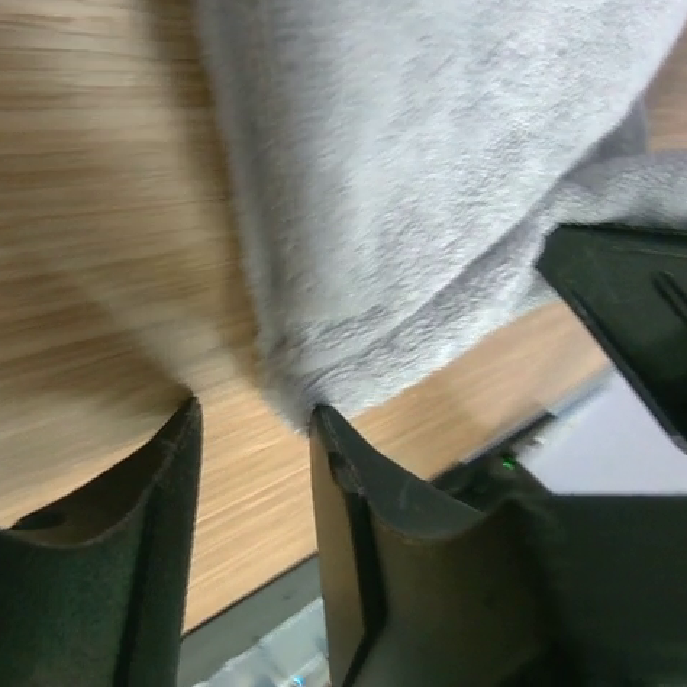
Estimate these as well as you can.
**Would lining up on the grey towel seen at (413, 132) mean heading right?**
yes

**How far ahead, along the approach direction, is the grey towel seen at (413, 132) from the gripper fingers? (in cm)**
1.9 cm forward.

